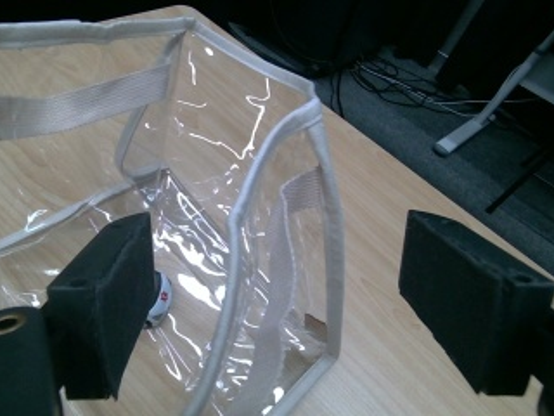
distance camera to the surface at [527, 207] = 5.0 feet
Distance (the surface at [395, 340], the surface at [127, 247]) = 1.0 feet
the surface at [430, 25] depth beyond the surface at [127, 247] = 6.0 feet
